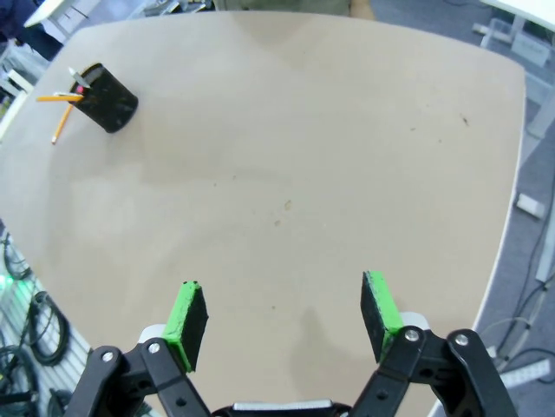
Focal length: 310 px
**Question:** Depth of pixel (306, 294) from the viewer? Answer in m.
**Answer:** That's 0.300 metres.

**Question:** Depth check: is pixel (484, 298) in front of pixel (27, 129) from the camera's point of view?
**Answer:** yep

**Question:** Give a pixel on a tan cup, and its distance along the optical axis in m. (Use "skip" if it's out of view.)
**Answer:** skip

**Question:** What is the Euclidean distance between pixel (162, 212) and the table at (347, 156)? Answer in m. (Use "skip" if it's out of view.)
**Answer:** Looks like 0.236 metres.

